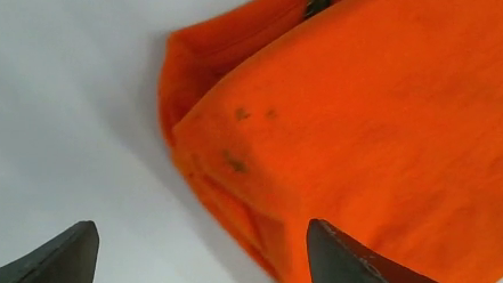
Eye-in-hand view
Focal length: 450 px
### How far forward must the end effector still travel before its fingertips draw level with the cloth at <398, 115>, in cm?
Estimated 7.8cm.

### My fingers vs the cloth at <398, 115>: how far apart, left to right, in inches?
Approximately 3.9in right.

